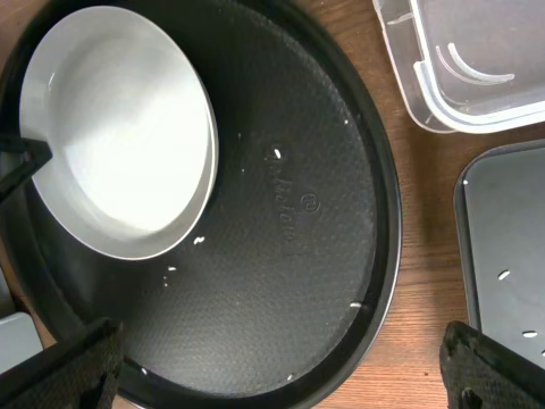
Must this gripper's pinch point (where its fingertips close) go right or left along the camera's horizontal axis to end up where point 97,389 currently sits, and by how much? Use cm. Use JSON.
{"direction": "left", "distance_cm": 4.2}

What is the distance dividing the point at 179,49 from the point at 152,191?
0.111 meters

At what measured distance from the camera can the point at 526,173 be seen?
0.669 feet

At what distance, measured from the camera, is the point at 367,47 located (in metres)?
0.222

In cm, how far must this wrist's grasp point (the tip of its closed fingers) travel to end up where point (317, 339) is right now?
19.2

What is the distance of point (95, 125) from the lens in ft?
1.003

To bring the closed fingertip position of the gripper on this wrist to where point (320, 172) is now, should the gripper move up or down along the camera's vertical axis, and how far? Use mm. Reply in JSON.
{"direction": "up", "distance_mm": 56}

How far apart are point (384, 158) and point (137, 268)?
0.230 meters

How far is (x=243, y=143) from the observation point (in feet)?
0.857

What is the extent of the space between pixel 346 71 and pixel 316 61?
28 millimetres

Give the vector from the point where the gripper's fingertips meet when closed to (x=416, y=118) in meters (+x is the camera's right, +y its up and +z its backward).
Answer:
(0.082, 0.084, -0.117)

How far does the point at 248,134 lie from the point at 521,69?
0.166 metres

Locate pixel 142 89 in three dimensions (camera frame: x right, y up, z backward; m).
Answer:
(-0.099, 0.088, -0.282)

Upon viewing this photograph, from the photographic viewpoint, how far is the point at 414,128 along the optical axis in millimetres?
222

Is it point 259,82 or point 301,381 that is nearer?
point 259,82

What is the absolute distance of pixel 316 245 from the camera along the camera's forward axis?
25.8cm

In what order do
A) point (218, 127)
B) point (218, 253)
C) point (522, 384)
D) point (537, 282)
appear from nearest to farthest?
point (522, 384) < point (537, 282) < point (218, 127) < point (218, 253)

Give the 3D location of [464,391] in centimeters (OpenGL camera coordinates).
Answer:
(4.4, -4.2, -8.2)

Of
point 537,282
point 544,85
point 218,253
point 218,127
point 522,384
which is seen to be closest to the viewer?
point 522,384

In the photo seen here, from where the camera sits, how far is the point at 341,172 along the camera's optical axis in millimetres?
240

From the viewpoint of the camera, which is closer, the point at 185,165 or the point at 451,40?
the point at 451,40

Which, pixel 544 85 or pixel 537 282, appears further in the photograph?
pixel 537 282

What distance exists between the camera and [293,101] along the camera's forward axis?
0.793ft

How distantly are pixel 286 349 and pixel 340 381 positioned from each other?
48 mm

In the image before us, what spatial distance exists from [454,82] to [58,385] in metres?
0.222

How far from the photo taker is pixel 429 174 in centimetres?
22.5

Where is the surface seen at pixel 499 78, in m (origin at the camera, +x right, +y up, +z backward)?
(0.124, 0.069, -0.197)
